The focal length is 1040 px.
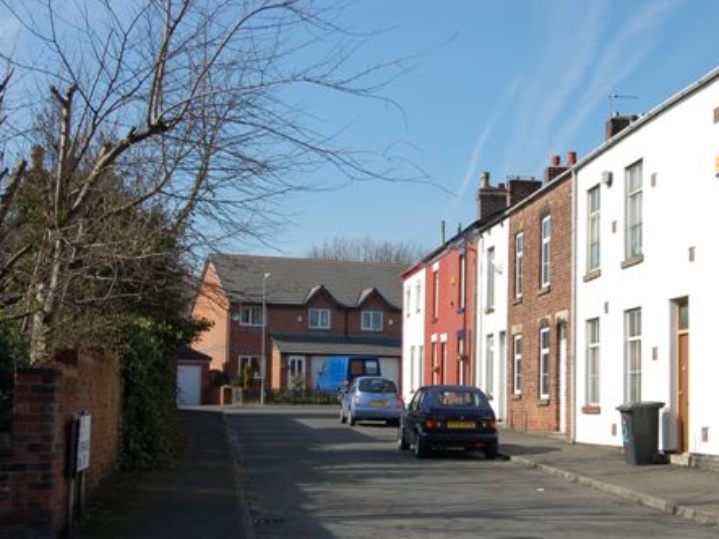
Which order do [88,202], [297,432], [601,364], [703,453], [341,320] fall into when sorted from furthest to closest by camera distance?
[341,320] → [297,432] → [601,364] → [703,453] → [88,202]

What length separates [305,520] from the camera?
12951 millimetres

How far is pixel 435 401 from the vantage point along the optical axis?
2201 centimetres

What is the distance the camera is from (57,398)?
32.9 ft

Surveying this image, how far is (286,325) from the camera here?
6666 cm

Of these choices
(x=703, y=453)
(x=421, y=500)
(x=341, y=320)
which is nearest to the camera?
(x=421, y=500)

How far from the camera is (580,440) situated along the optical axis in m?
23.4

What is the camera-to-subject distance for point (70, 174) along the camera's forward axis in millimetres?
12276

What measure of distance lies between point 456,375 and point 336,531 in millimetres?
25672

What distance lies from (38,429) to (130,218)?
388 centimetres

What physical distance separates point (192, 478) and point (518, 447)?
9334 mm

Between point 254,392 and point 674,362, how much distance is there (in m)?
44.0

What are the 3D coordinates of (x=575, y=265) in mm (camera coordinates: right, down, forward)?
(5068, -94, 24298)

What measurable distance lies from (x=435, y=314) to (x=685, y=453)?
23915 millimetres

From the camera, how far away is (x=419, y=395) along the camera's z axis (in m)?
22.8

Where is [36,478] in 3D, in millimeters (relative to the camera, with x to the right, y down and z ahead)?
(-3045, 1968, 9864)

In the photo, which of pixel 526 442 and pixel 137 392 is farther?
pixel 526 442

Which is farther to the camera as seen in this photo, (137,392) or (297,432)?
(297,432)

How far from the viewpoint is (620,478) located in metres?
16.6

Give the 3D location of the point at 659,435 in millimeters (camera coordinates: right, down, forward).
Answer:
(5397, 2991, 18509)

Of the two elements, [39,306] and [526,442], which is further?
[526,442]

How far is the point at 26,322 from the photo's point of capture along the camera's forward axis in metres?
13.4

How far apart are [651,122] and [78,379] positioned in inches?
503
